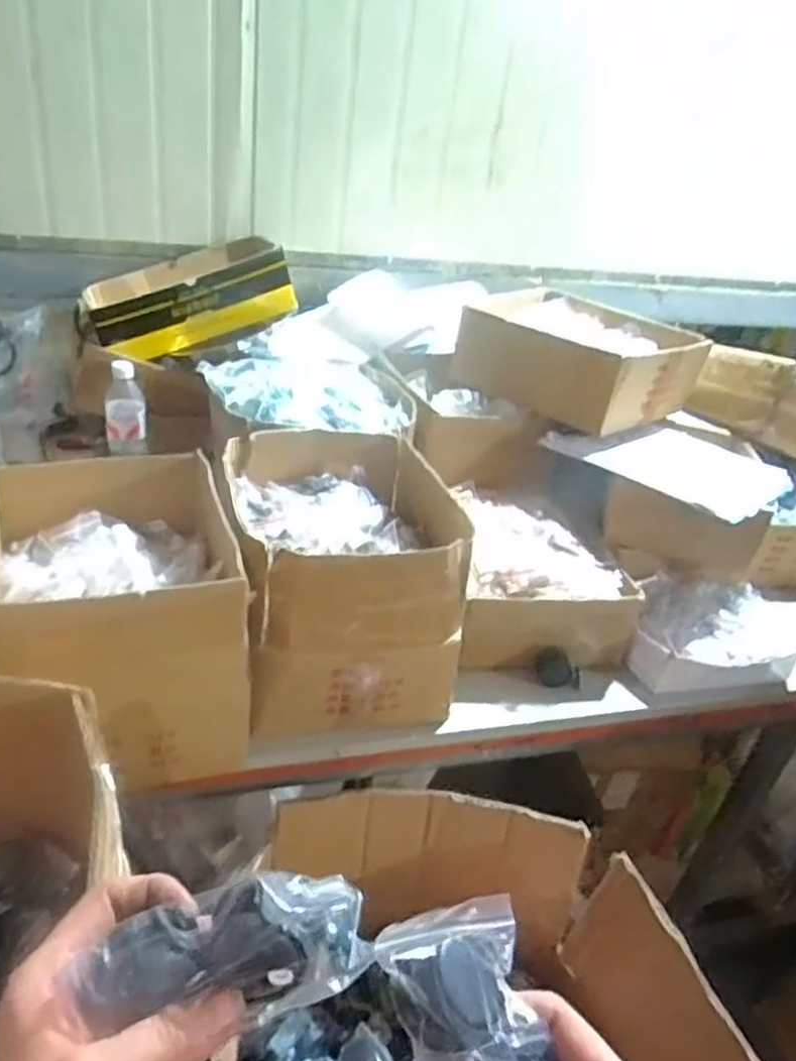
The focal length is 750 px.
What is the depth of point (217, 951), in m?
0.294
